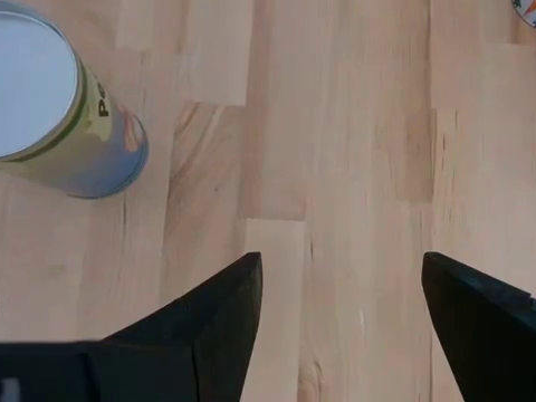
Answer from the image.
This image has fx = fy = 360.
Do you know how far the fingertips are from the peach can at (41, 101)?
It's 138 millimetres.

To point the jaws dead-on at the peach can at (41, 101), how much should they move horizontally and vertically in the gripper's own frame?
Go 120 millimetres left and 44 millimetres up.

